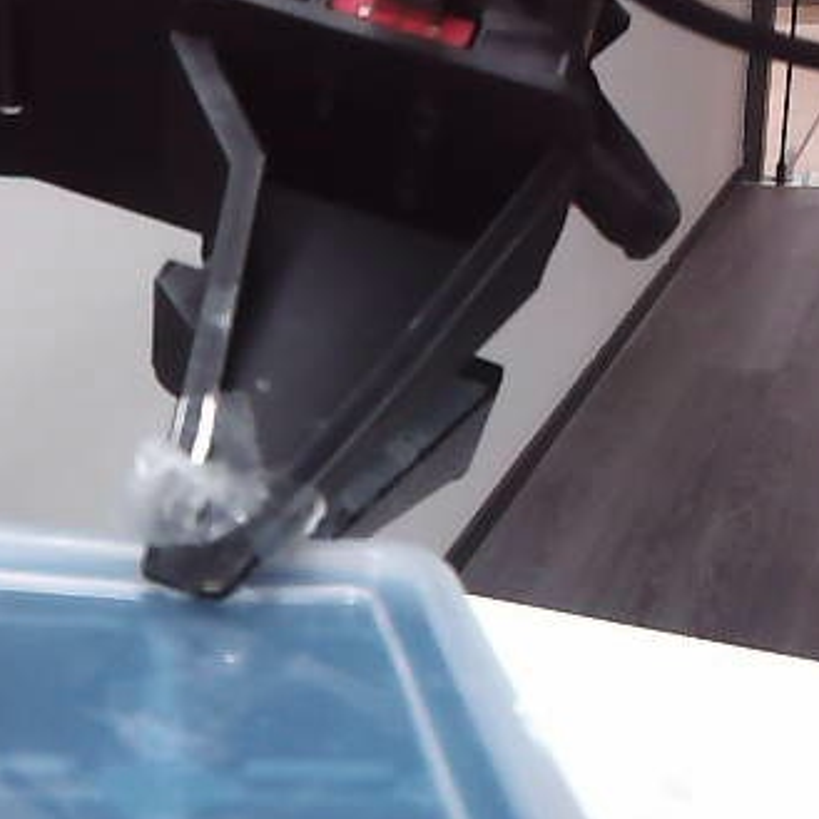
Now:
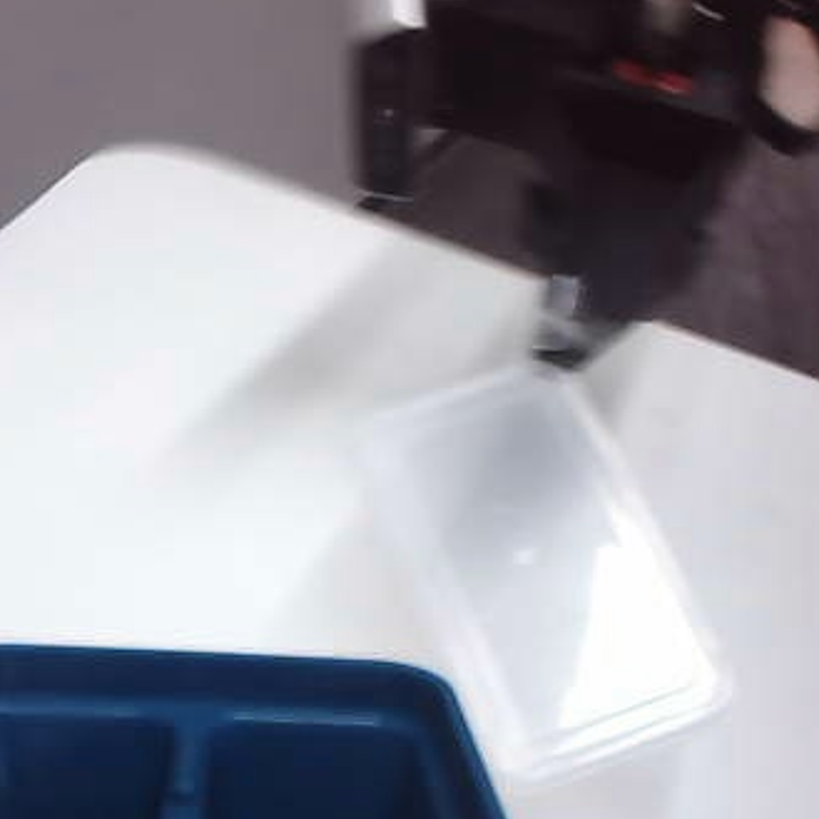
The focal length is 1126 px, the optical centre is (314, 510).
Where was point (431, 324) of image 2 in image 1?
[553, 711]
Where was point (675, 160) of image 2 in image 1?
moved
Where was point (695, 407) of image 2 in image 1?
[812, 757]
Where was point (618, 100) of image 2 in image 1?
moved
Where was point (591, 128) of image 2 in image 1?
moved
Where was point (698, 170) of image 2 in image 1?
moved
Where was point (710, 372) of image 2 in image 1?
out of view
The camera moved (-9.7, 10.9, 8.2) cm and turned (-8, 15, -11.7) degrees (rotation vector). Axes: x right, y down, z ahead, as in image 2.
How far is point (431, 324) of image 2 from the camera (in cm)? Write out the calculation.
Same point in image 1: (553, 711)
Lens distortion: small
With the camera's turn undone = (553, 711) rotated by (8, -15, 11.7) degrees = (227, 563)
Disparity in y = 563 - 324 = 239 px
Pixels from centre = 563 - 510 = 53 px
Depth = (focal length * move down - pixels from centre * move ahead) / disparity = (1126 * 10.9 - 53 * 8.2) / 239 = (12273.4 - 434.6) / 239 = 11838.8 / 239 = 49.5 cm
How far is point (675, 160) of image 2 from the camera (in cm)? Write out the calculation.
Same point in image 1: it moved, so can't triangulate
Depth: about 31.5 cm
